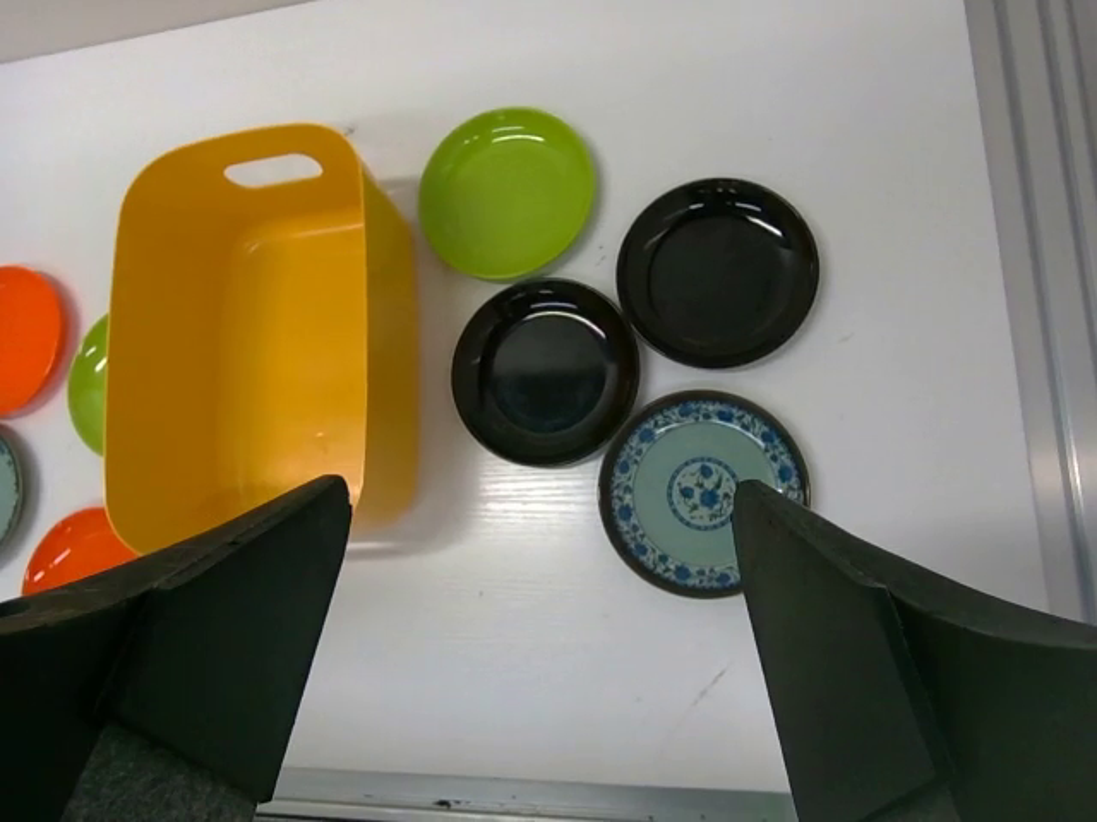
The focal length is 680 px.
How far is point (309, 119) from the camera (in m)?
0.625
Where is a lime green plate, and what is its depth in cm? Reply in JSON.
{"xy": [508, 184], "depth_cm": 57.0}
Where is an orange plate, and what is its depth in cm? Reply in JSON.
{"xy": [31, 321], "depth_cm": 64.9}
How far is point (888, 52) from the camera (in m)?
0.525
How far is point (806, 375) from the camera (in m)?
0.501
